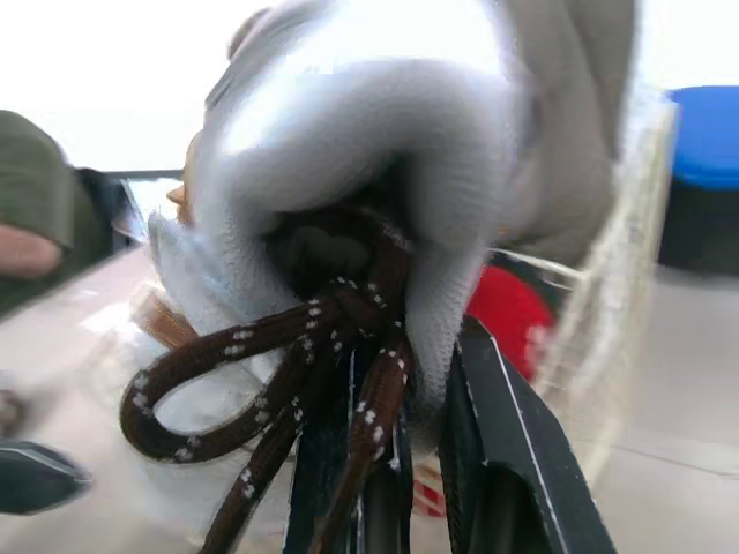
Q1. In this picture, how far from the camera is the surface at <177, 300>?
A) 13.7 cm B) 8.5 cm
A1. B)

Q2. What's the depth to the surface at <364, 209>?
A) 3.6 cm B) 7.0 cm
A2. B)

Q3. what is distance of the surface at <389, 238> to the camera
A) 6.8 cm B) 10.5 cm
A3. A)

